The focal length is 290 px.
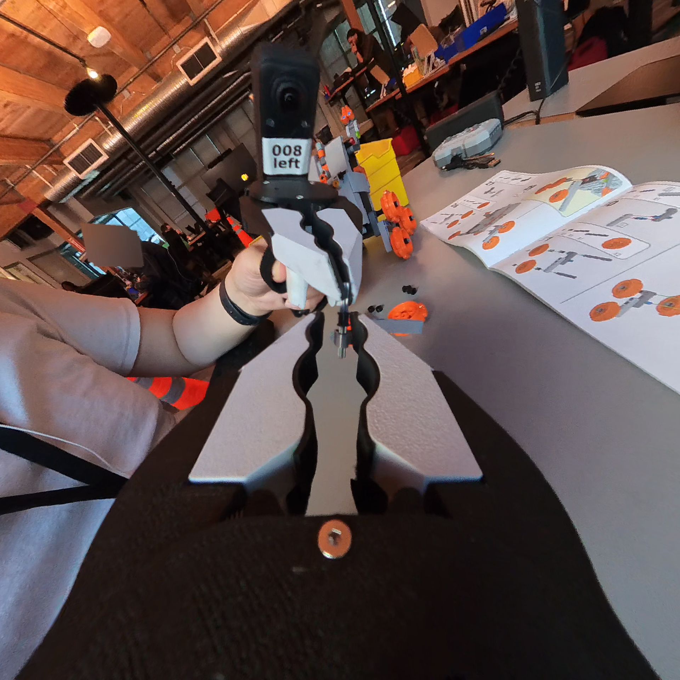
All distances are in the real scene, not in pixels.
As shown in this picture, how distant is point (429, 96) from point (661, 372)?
13.504 feet

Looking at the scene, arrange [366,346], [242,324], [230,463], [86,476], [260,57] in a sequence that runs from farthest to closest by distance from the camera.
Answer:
[242,324] → [86,476] → [260,57] → [366,346] → [230,463]

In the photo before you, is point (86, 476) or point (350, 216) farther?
point (86, 476)

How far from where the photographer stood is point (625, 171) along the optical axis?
25.4 centimetres

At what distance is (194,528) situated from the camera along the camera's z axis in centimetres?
5.5

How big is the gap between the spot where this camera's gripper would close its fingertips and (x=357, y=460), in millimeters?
106

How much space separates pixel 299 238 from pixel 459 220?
0.264 meters

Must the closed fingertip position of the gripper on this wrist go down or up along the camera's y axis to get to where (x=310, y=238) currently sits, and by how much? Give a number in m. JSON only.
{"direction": "up", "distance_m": 0.049}

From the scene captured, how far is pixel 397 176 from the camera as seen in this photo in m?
0.466

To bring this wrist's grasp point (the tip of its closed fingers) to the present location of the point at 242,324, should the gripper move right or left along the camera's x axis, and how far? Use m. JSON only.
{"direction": "left", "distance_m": 0.120}

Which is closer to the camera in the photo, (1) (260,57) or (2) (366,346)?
(2) (366,346)

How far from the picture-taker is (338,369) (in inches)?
10.99

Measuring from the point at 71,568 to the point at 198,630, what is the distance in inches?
11.24

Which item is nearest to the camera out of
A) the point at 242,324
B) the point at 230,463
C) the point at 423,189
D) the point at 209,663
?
the point at 209,663

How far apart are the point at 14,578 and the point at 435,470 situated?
0.305 m

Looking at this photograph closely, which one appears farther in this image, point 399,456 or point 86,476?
point 86,476

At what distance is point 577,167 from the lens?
274 mm

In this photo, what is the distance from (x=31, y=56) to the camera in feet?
11.656

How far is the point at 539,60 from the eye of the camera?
1.538 feet

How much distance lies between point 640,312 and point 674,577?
12.9cm

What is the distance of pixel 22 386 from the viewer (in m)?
0.258

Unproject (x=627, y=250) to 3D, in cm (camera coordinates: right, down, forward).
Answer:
(19.3, -6.0, 19.1)

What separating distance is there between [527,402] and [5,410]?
399mm

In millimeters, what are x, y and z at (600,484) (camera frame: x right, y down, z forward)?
(112, 63, 123)

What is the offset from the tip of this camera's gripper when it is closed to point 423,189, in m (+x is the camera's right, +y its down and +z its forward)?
(0.150, -0.255, 0.356)

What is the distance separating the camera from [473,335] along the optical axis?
0.218 m

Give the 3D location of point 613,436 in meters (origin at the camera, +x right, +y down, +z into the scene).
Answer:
(0.127, 0.045, 0.132)
